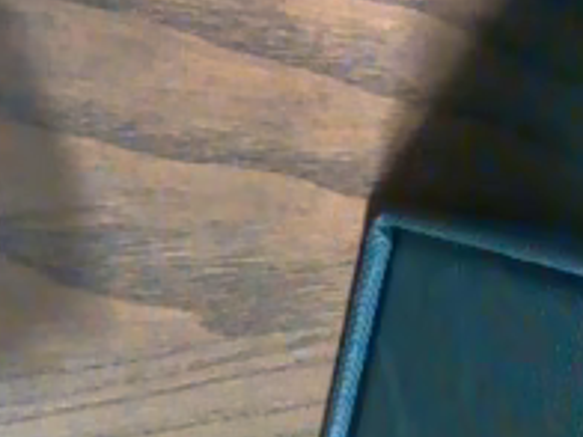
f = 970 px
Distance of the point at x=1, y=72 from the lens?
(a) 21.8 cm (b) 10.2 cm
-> (b) 10.2 cm
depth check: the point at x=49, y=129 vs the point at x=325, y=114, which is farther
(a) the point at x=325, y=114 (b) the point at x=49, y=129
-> (a) the point at x=325, y=114
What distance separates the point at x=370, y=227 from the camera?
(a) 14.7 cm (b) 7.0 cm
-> (a) 14.7 cm
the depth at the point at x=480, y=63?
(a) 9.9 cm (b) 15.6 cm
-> (b) 15.6 cm
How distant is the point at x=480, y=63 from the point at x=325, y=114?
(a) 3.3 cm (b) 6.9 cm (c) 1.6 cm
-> (a) 3.3 cm
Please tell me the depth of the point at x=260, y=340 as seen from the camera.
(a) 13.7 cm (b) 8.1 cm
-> (a) 13.7 cm
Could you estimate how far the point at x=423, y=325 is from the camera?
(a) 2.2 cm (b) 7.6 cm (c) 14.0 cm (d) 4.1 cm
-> (c) 14.0 cm
